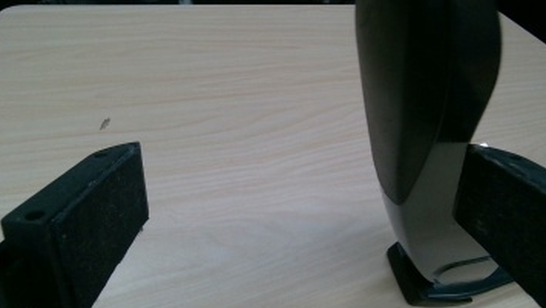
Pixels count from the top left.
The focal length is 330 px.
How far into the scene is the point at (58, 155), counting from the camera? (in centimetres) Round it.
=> 27 centimetres
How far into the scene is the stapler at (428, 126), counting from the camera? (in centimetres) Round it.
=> 7 centimetres
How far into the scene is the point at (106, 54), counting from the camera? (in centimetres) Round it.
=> 36 centimetres
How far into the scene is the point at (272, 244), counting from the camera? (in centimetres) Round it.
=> 25 centimetres
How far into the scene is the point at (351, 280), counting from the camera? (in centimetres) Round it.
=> 24 centimetres
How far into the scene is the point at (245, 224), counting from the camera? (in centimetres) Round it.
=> 26 centimetres
